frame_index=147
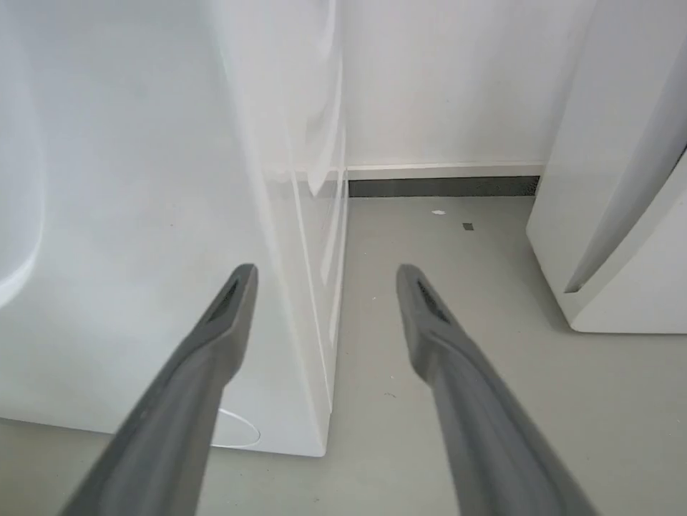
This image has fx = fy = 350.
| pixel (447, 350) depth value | 8.3 cm |
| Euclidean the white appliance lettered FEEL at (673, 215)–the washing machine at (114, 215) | 43.6 cm |
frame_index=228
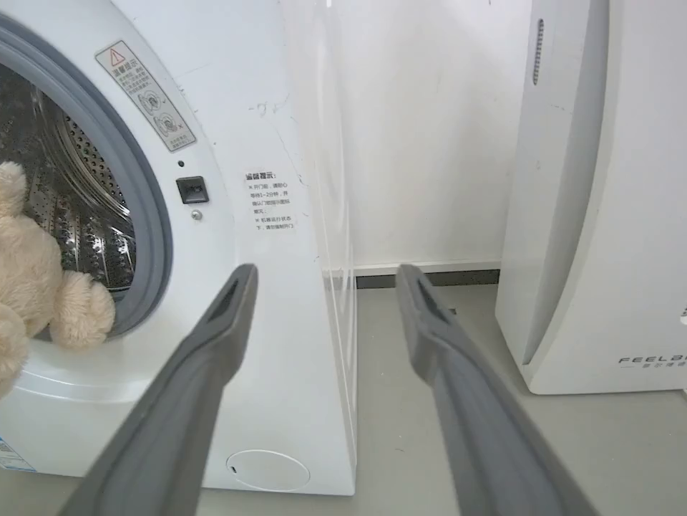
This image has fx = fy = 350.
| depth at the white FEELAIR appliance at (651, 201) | 41.4 cm |
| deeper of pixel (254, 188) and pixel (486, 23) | Pixel (486, 23) |
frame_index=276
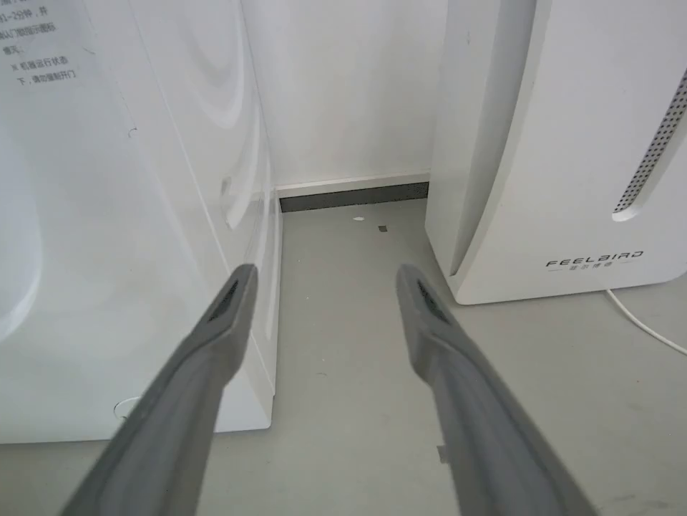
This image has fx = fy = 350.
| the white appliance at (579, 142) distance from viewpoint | 39.2 cm |
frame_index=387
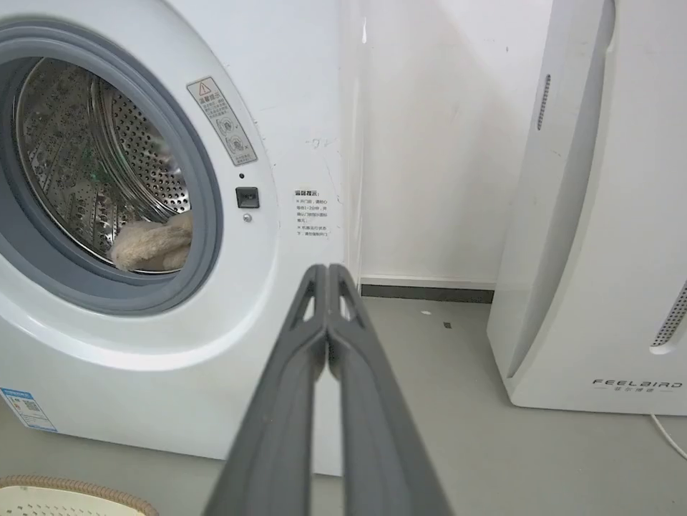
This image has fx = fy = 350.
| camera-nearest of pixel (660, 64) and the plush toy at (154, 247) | Pixel (660, 64) |
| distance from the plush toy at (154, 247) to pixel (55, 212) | 16.3 cm |
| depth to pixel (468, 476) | 58.8 cm |
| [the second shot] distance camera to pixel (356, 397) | 64.9 cm |
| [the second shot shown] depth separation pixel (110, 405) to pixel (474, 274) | 48.7 cm |
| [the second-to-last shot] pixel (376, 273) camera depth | 68.4 cm |
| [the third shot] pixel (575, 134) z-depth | 38.4 cm |
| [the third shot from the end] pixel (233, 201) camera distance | 26.5 cm |
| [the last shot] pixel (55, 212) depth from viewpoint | 50.4 cm |
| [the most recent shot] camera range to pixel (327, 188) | 32.2 cm |
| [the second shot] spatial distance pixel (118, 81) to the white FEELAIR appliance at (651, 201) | 54.8 cm |
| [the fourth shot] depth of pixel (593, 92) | 44.1 cm |
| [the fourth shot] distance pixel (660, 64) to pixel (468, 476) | 62.2 cm |
